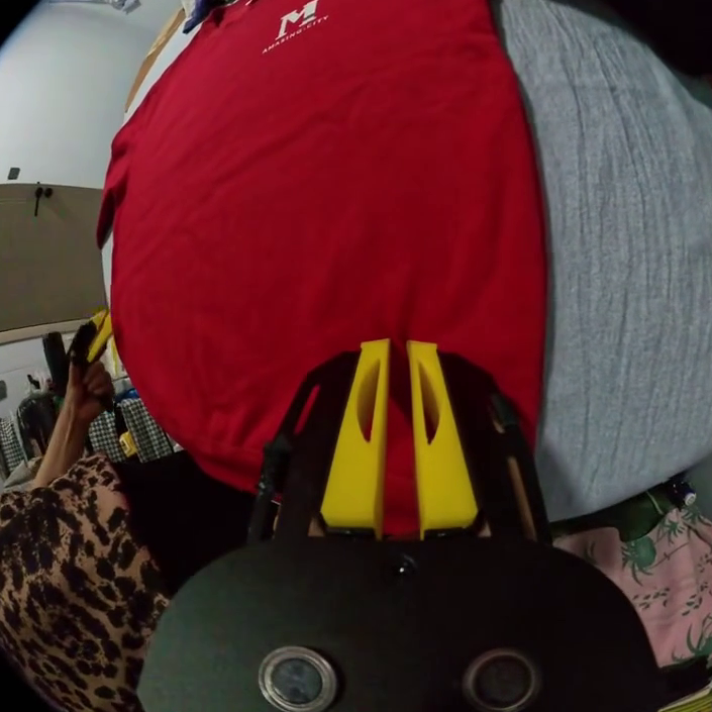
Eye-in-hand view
i need the depth for the point at <233, 267>
(in centimetres) Round it.
Answer:
24
Say the depth of the point at <274, 550>. (in centimetres) Round it.
Answer:
5
Compute the norm of the vector from the point at <539, 132> to the point at <233, 267>. (in centimetres) Round it.
Answer:
25
Estimate depth: the point at <371, 289>. (in centimetres) Round it.
Answer:
17
